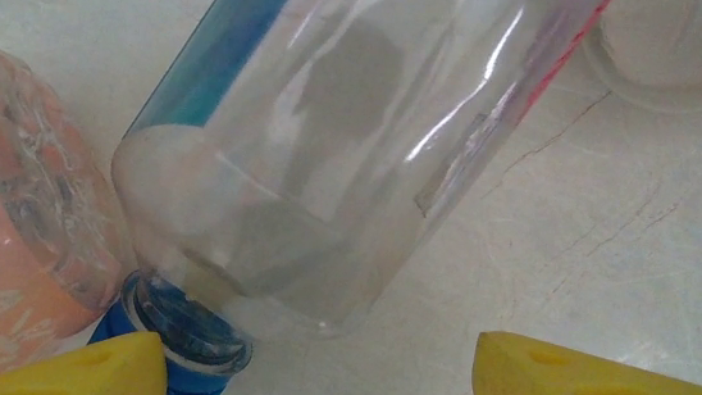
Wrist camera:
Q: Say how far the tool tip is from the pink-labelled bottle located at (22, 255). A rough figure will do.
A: I estimate 5 cm.
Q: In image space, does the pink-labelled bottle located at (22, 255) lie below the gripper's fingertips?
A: No.
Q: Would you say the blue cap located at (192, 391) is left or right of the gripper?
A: Left, I think.
